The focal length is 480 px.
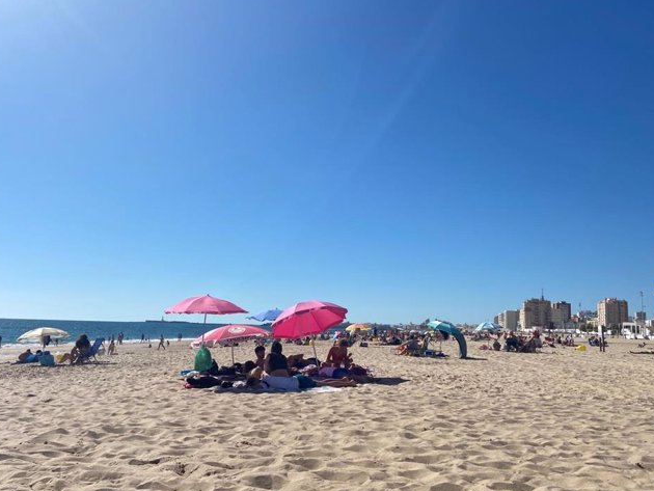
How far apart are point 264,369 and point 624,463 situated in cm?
660

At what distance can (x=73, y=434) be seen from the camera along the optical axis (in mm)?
5255

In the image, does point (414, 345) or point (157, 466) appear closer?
point (157, 466)

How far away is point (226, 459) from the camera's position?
14.1 ft

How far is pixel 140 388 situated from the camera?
9.49m

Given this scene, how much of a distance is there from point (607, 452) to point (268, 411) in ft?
13.6

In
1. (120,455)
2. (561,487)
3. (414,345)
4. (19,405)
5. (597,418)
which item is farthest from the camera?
(414,345)

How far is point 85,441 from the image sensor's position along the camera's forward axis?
4947 millimetres

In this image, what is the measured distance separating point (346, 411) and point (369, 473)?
275cm

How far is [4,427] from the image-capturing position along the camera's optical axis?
569 cm

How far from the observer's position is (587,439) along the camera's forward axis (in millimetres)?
5119

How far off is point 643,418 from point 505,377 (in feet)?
20.0

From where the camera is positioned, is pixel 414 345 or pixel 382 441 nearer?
pixel 382 441

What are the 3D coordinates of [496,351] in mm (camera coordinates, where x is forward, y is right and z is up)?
(25847, 9103, -5713)

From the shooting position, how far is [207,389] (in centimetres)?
904

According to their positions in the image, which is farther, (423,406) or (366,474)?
(423,406)

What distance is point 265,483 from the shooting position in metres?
3.70

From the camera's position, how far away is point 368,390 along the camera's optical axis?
8745 mm

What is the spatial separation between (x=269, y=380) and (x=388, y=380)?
2828 millimetres

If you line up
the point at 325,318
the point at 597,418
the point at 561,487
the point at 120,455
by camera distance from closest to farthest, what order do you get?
the point at 561,487
the point at 120,455
the point at 597,418
the point at 325,318

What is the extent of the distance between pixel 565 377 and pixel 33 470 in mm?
12304

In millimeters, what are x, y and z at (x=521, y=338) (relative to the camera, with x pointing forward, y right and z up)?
(27991, 11302, -5461)

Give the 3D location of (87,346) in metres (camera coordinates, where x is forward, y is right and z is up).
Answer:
(18.02, -8.96, -3.79)
